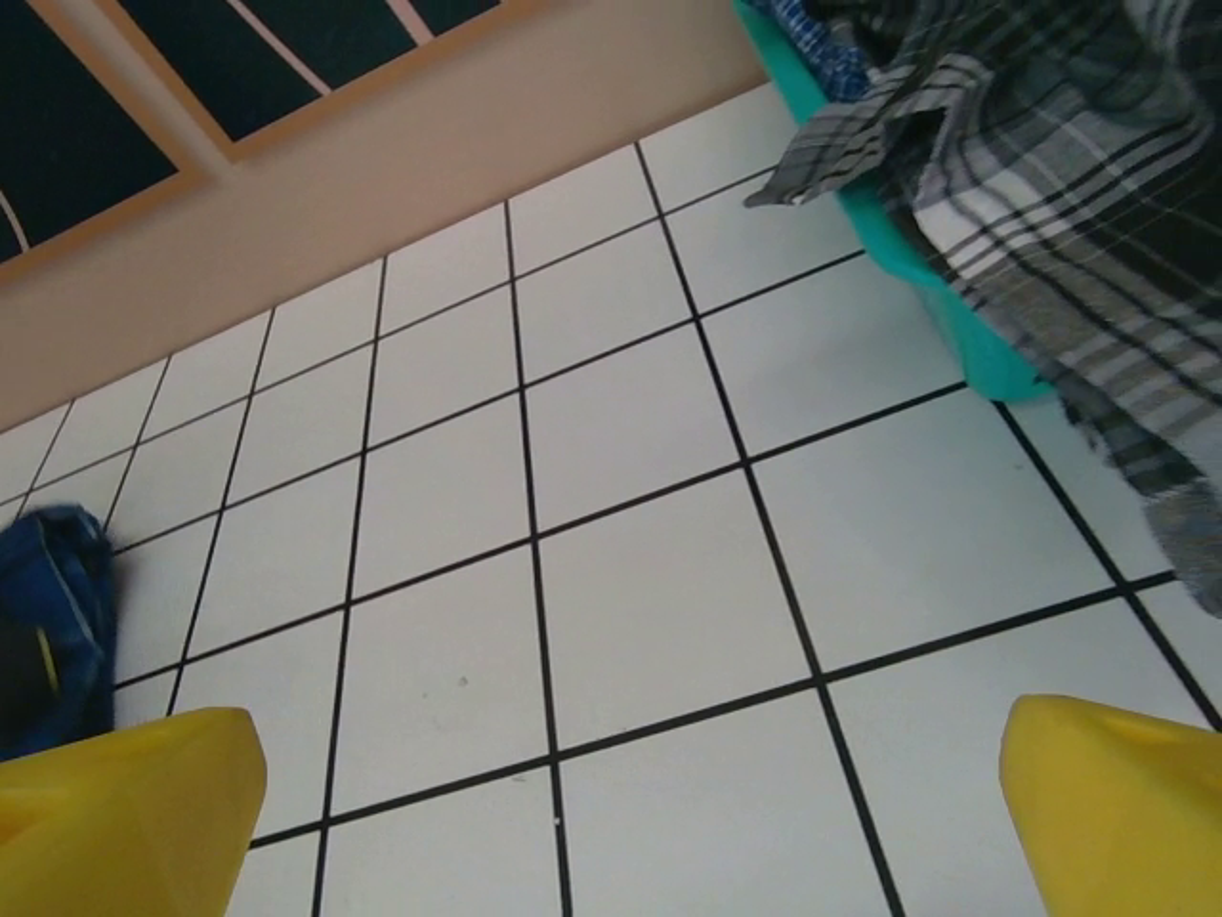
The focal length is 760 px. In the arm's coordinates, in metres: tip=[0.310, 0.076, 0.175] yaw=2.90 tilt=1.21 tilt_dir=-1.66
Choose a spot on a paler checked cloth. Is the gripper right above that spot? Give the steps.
Paler checked cloth: pixel (1045, 138)
Spot straight below the gripper: below the picture
Gap right in the picture ≈ 0.103 m
Gap up in the picture ≈ 0.152 m
Picture right, in the arm's axes = (cos(yaw), sin(yaw)) = (cos(2.90), sin(2.90)) = (-0.971, 0.239)
Picture up, in the arm's axes = (-sin(yaw), cos(yaw)) = (-0.239, -0.971)
Move = gap right · picture right + gap up · picture up = 0.103 · (-0.971, 0.239) + 0.152 · (-0.239, -0.971) = (-0.136, -0.123) m
Goal = tip + move = (0.310, 0.076) + (-0.136, -0.123) = (0.174, -0.047) m
Length of the move = √((-0.136)² + (-0.123)²) = 0.183 m
Lined up (within 0.02 m)? 0.183 ≥ 0.02, so no
